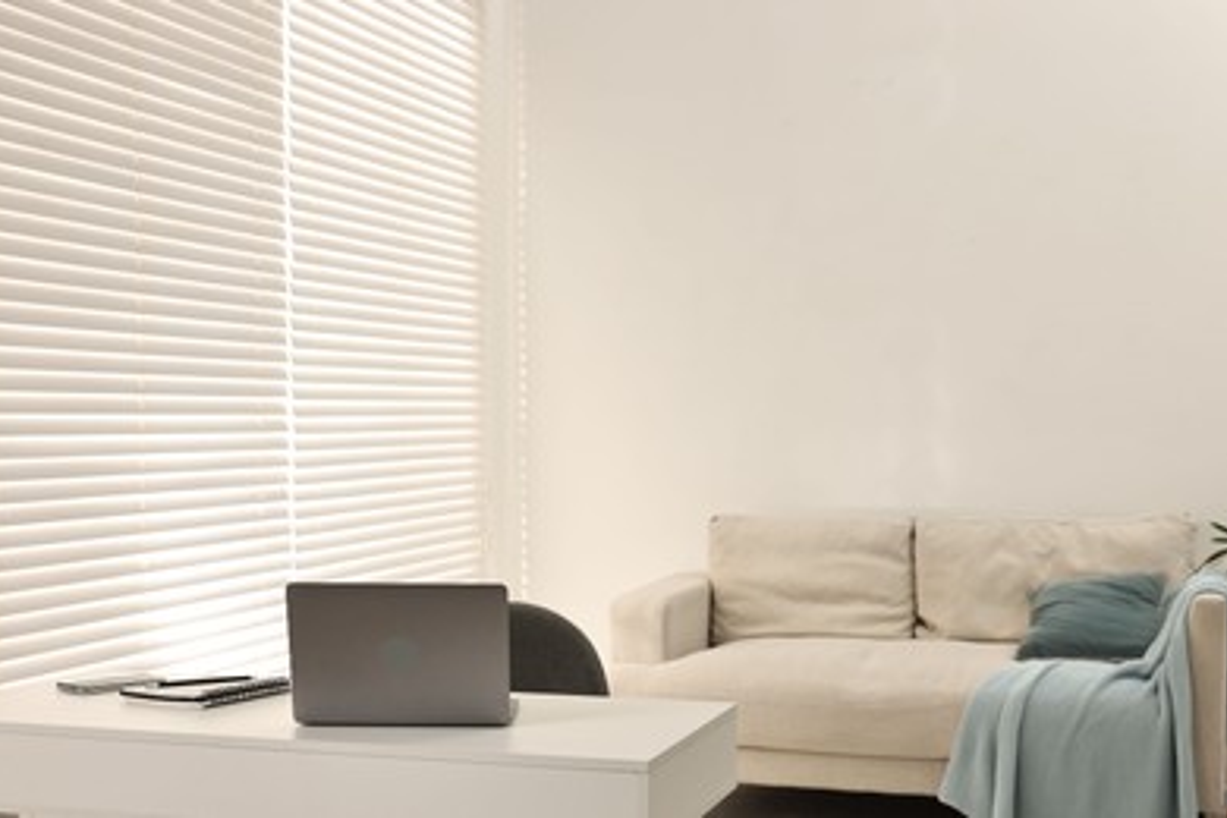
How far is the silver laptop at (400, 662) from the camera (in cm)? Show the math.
Endpoints: (287, 651), (509, 651)
Actual size ≈ 34.1 cm
Size in the image = 509 − 287 = 222 px
Focal length ≈ 1710 px
Distance from the camera = focal length × actual size / size in the image = 1710 × 34.1 / 222 = 262.7 cm
